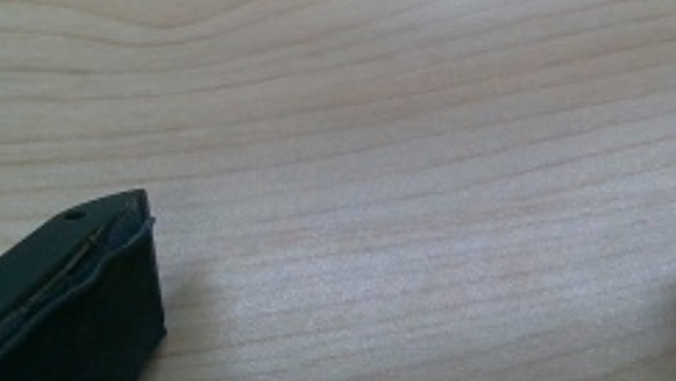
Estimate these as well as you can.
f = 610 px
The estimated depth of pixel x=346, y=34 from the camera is 12.4 centimetres.
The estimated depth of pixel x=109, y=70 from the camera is 12.5 centimetres.
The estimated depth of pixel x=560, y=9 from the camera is 12.3 centimetres.
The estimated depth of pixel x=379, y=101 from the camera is 11.7 centimetres.
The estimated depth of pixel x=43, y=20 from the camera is 13.2 centimetres.
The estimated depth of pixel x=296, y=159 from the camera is 11.3 centimetres.
